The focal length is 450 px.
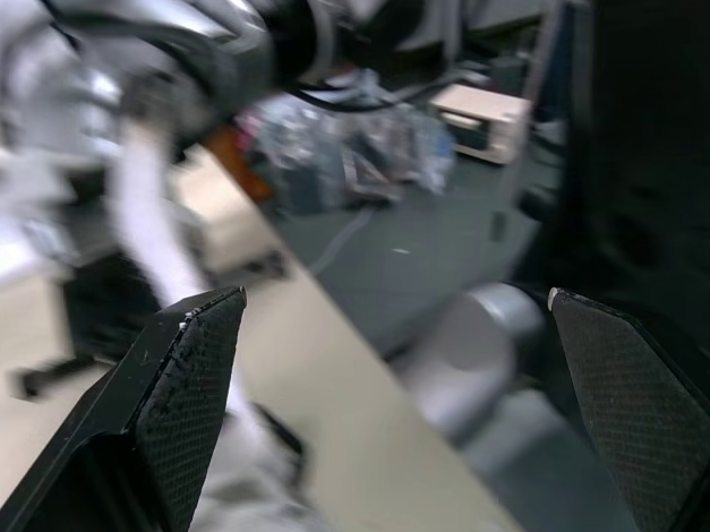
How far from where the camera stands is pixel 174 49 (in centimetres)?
18.7

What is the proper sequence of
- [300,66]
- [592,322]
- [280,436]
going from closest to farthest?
[592,322] < [280,436] < [300,66]

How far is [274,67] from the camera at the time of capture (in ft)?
0.82

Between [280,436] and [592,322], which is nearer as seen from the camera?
[592,322]

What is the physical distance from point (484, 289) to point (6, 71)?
0.35 meters

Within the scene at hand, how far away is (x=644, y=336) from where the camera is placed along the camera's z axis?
0.07 metres

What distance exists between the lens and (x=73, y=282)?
20.4 centimetres

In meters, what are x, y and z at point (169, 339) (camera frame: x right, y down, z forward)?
(-0.028, 0.011, 0.068)

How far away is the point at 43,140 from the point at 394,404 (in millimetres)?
188

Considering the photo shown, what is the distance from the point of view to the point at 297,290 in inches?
10.29

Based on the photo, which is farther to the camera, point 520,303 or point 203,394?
point 520,303

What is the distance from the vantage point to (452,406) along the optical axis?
374mm

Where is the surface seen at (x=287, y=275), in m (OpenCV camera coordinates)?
(-0.041, 0.006, 0.269)

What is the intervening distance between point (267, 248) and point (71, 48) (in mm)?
145

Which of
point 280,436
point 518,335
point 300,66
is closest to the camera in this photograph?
point 280,436

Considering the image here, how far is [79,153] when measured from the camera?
0.19m

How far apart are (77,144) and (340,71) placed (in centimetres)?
16.1

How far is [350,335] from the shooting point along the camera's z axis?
237 millimetres

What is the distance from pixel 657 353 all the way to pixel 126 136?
18.7 centimetres

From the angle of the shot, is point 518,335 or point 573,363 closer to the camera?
point 573,363

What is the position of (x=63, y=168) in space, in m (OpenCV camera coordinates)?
(-0.123, -0.041, 0.186)

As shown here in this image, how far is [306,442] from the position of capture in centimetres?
18.3

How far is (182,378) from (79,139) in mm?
163
